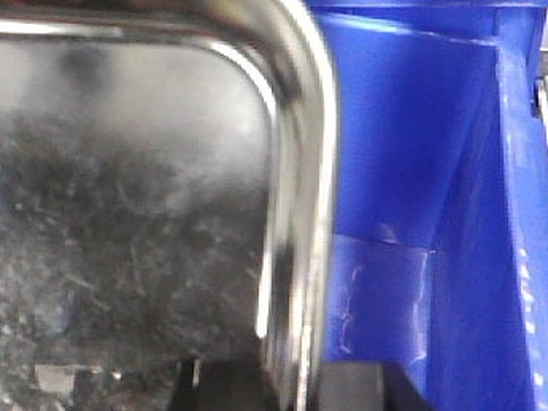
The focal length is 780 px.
(1) The spot at 170,61 to the spot at 97,81, how far? Answer in mm.
Solution: Just about 15 millimeters.
(2) Tell me: the spot at 69,392 or the spot at 370,72, which is nearer the camera?
Solution: The spot at 69,392 is closer to the camera.
(3) Which has the larger distance to the camera, the spot at 170,61 or the spot at 386,307?
Solution: The spot at 386,307 is further.
(4) What is the distance between the camera and the spot at 97,81? Answer in mm.
Solution: The camera is 149 millimeters from the spot at 97,81.
(5) Estimate the distance from the camera to the spot at 73,199. Answer in mm.
Solution: The depth is 156 millimeters.
(6) Looking at this photo, what's the depth of the spot at 161,105? Answer in mm.
Solution: The spot at 161,105 sits about 148 millimeters away.
(7) Quick check: how far is the spot at 73,199 from the spot at 161,105? Answer in mm.
Solution: Just about 27 millimeters.
